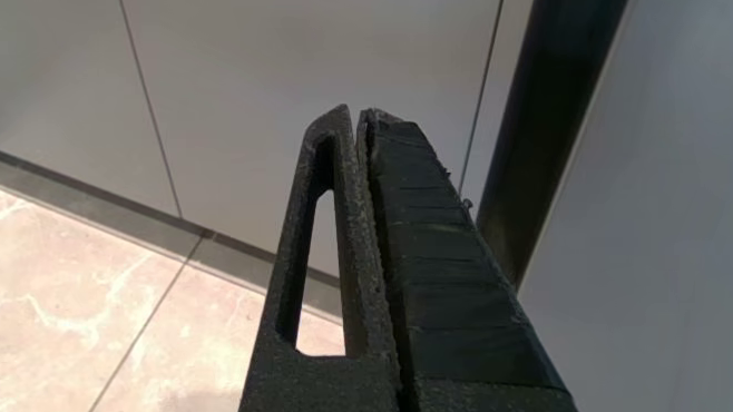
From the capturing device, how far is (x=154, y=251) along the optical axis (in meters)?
0.949

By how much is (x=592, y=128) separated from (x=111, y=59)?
1.478 feet

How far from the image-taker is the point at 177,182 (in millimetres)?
818

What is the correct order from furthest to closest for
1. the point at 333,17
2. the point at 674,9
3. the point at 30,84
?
the point at 30,84, the point at 333,17, the point at 674,9

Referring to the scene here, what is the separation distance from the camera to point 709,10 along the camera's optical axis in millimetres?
365

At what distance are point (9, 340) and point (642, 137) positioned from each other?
79.3cm

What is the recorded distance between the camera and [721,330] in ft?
1.876

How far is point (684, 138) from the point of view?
436 mm

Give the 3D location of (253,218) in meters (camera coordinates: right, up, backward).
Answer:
(-0.132, -0.014, -0.826)

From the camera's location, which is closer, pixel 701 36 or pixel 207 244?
pixel 701 36

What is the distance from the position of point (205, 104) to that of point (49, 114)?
9.34 inches

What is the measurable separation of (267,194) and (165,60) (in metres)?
0.193

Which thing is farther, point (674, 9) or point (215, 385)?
point (215, 385)

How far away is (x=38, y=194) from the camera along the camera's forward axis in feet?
3.270

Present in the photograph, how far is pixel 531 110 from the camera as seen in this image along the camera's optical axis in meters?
0.534

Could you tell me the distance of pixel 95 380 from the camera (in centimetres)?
86.5

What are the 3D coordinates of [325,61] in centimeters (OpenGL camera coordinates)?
(-3.4, 11.9, -58.3)

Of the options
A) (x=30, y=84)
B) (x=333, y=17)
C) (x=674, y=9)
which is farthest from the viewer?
(x=30, y=84)

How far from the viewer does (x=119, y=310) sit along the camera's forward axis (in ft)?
2.990

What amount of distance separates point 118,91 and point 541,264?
44.2 cm

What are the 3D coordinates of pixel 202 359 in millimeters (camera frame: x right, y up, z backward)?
(-204, -188, -882)

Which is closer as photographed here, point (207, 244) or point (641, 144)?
point (641, 144)

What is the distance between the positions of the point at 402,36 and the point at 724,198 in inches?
9.50
